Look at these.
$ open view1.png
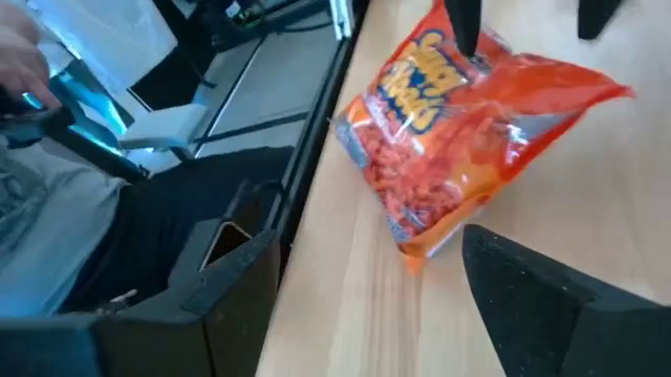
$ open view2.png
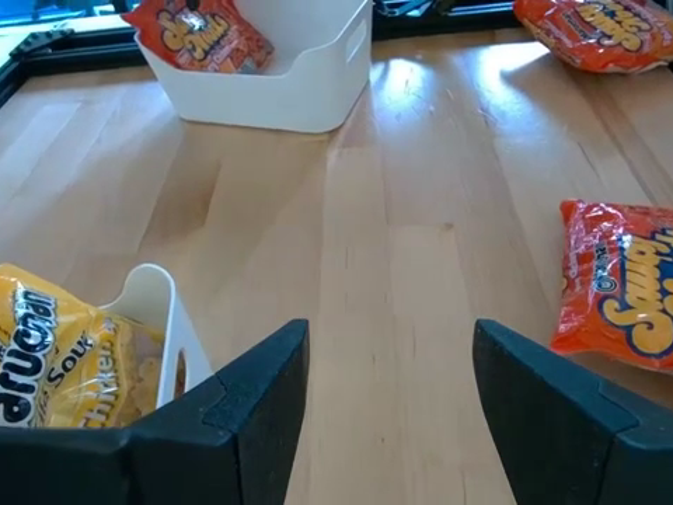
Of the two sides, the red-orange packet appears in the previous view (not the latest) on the right.
